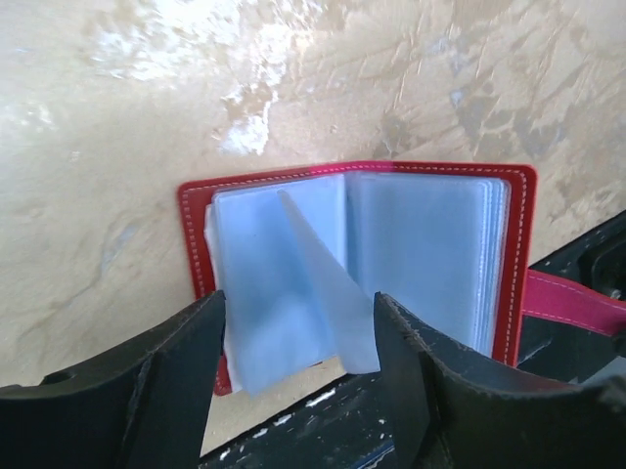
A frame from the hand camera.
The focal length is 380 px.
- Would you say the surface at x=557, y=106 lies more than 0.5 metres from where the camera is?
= no
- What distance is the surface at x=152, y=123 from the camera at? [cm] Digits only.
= 14.6
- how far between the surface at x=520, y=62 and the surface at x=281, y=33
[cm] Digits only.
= 13.5
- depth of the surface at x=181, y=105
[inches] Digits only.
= 5.8
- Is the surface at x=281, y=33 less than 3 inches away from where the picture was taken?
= no
